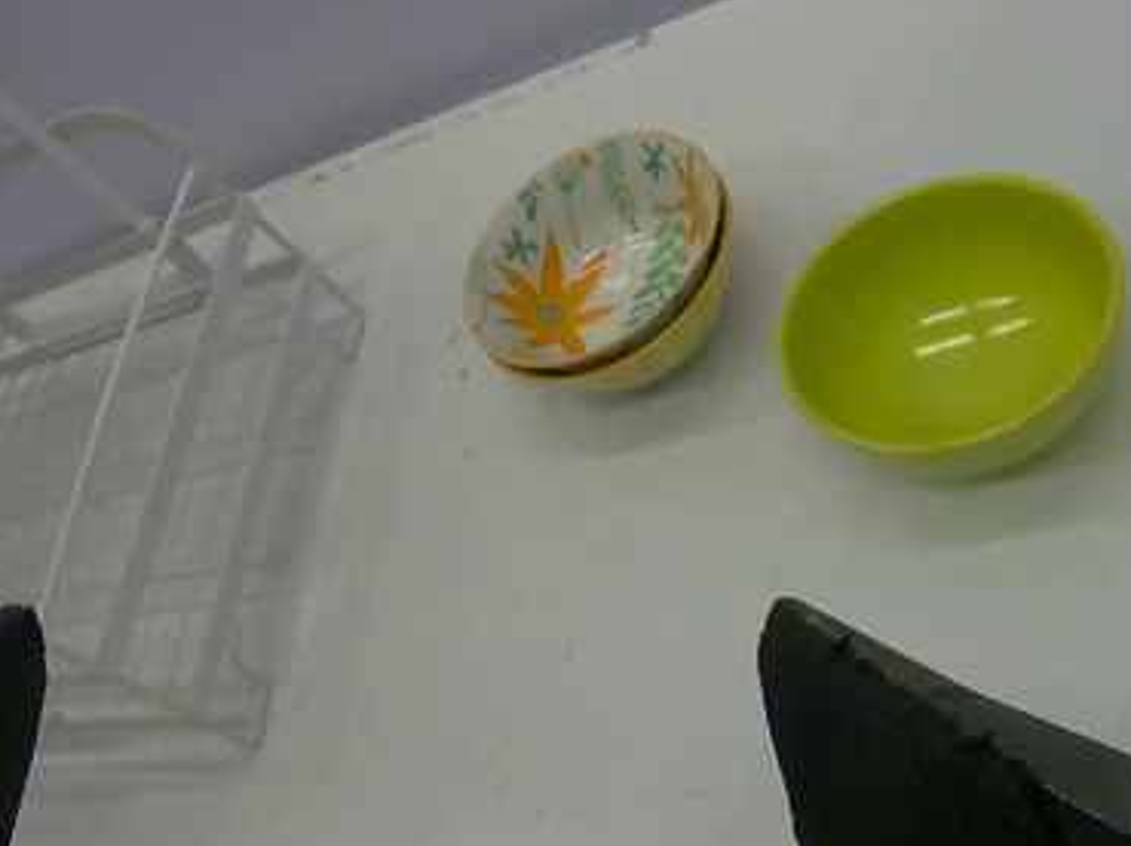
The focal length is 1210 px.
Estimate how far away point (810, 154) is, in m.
0.543
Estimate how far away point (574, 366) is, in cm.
48.4
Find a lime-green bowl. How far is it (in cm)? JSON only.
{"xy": [951, 326], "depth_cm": 43.2}
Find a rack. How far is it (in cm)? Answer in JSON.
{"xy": [44, 381], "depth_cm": 85.9}
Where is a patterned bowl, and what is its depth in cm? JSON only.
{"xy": [596, 249], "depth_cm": 55.3}
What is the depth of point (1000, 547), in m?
0.406
